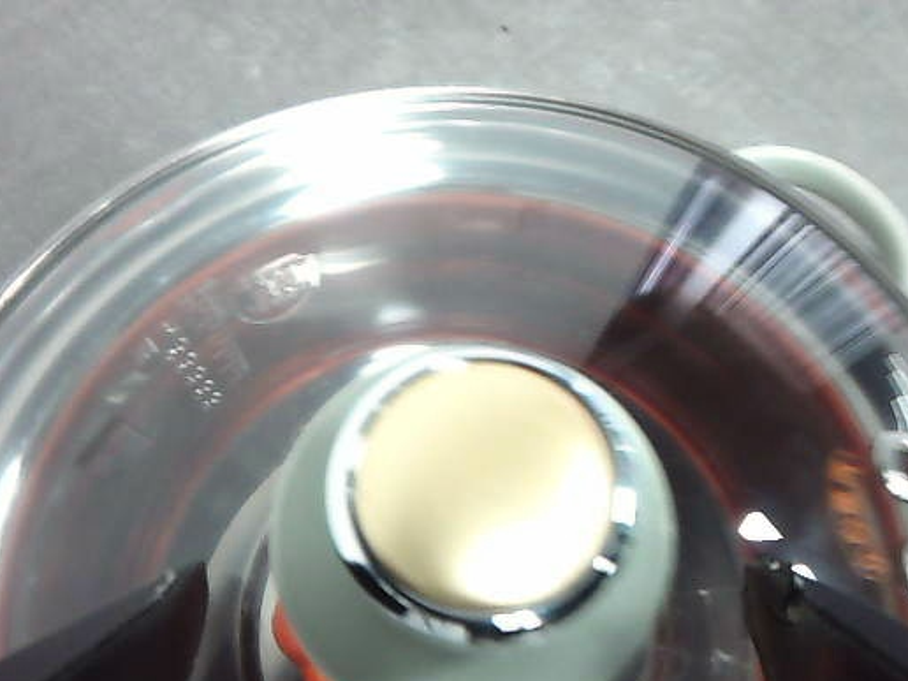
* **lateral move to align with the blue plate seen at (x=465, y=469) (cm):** No blue plate visible
